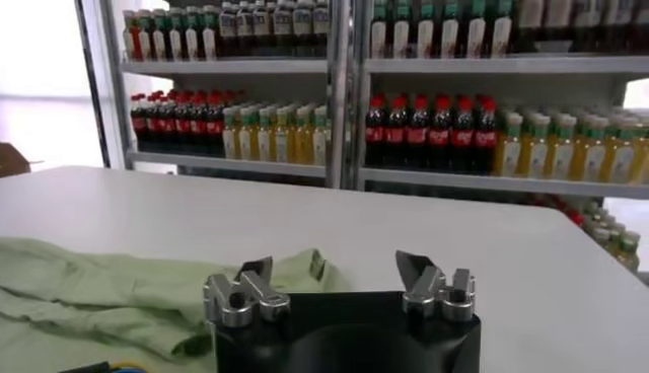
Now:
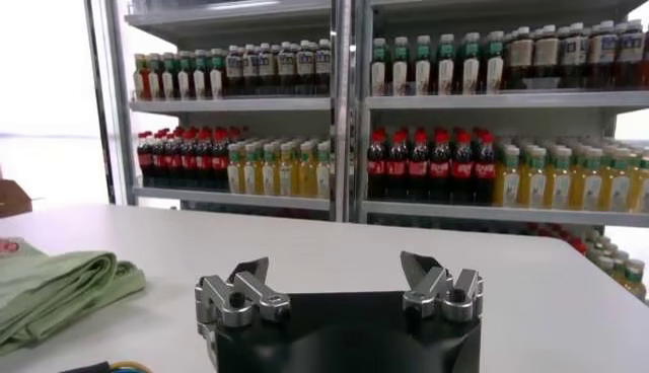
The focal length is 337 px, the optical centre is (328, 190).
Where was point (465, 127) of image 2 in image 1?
[468, 93]
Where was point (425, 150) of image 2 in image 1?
[425, 117]
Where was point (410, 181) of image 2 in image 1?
[408, 149]
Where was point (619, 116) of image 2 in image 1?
[630, 83]
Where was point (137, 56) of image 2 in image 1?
[126, 13]
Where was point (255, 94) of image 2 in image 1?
[250, 55]
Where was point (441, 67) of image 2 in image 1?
[445, 28]
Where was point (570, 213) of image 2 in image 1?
[570, 184]
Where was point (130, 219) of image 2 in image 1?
[125, 185]
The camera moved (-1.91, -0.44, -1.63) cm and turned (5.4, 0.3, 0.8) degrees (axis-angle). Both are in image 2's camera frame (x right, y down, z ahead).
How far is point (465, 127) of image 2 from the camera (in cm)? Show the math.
Same point in image 1: (468, 93)
Lens distortion: small
Without the rotation = (468, 93) rotated by (-5.4, -0.3, -0.8) degrees = (462, 125)
Parallax in x = 462 − 465 = -3 px, too small to triangulate
Depth ≈ 137.7 cm
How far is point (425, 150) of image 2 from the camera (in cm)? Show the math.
Same point in image 1: (425, 117)
Lens distortion: small
Without the rotation = (425, 117) rotated by (-5.4, -0.3, -0.8) degrees = (421, 148)
Parallax in x = 421 − 425 = -4 px, too small to triangulate
Depth ≈ 113.1 cm
